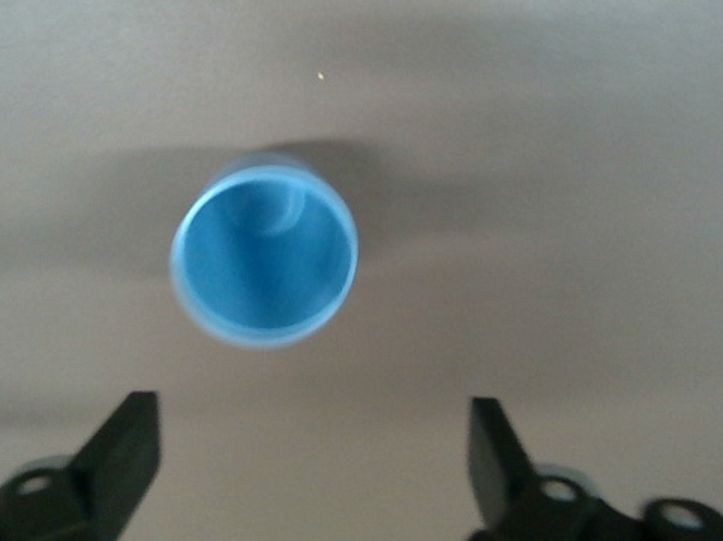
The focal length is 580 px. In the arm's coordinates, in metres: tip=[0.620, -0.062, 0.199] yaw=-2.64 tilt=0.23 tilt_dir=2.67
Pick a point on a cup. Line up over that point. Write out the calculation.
Cup: at (264, 249)
Where the gripper would land: (291, 232)
Gap right in the picture ≈ -0.016 m
Gap up in the picture ≈ -0.009 m
Picture right, in the arm's axes = (cos(yaw), sin(yaw)) = (cos(-2.64), sin(-2.64)) = (-0.877, -0.481)
Picture up, in the arm's axes = (-sin(yaw), cos(yaw)) = (0.481, -0.877)
Move = gap right * picture right + gap up * picture up = -0.016 * (-0.877, -0.481) + (-0.009) * (0.481, -0.877) = (0.010, 0.016) m
New position = tip + move = (0.620, -0.062) + (0.010, 0.016) = (0.630, -0.046) m
Distance to move = sqrt(0.010^2 + 0.016^2) = 0.019 m
Lined up before the move (within 0.02 m)? 0.019 < 0.02, so yes
